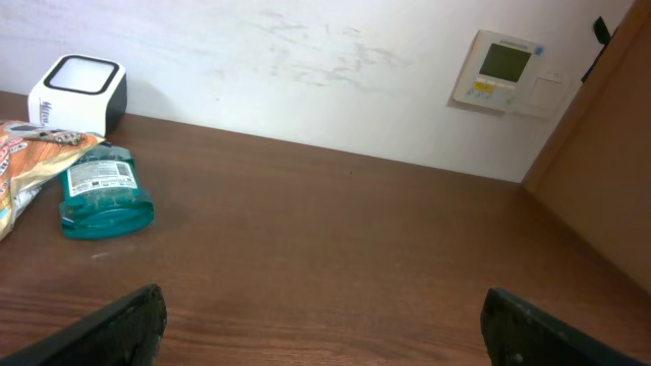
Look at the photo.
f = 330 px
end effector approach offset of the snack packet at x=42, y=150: 22.4 centimetres.
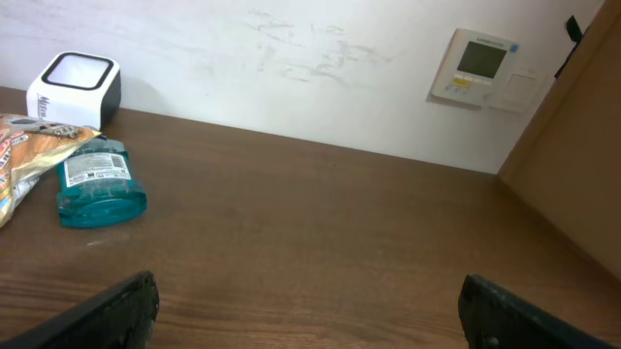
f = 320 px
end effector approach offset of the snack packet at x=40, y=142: 22.5 centimetres.
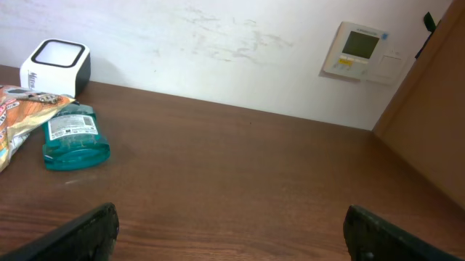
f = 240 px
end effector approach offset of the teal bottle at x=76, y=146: 19.9 centimetres.
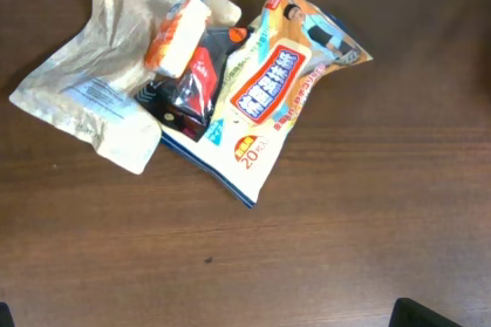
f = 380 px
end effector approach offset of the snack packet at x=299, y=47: 33.7 centimetres.
